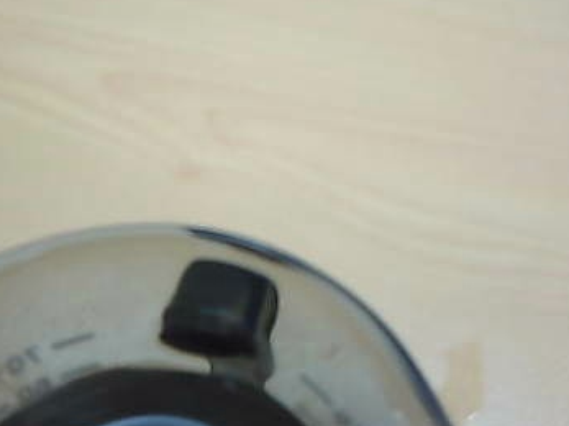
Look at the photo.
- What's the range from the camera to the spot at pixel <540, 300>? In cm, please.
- 25.0 cm
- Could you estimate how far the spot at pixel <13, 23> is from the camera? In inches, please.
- 13.0 in
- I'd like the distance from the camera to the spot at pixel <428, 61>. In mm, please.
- 332 mm
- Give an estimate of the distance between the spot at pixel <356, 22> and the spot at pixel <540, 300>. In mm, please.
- 161 mm
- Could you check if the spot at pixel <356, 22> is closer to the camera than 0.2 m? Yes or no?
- no
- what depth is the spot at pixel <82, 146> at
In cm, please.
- 28.1 cm
